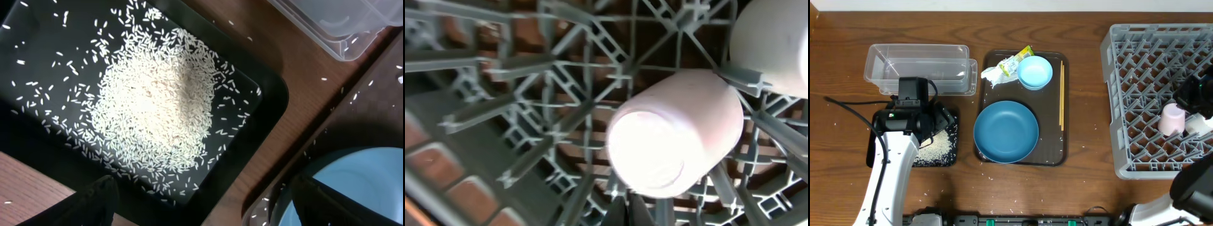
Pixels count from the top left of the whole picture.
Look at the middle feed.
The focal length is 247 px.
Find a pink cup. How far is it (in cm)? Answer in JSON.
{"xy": [677, 131], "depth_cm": 11.3}
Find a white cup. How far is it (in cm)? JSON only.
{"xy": [807, 36], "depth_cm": 10.8}
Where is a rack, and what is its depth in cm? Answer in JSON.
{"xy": [496, 104], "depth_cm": 20.2}
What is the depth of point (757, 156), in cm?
21.0
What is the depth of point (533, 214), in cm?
22.6
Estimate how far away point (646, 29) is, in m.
0.201
